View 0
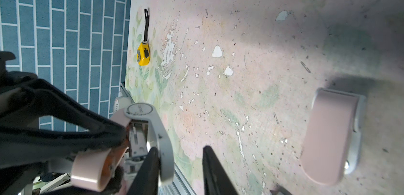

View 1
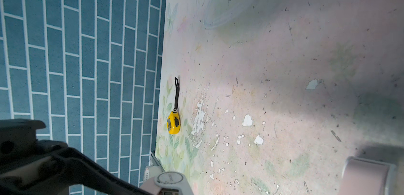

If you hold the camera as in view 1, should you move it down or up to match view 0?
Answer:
down
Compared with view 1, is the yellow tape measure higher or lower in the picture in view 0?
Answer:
higher
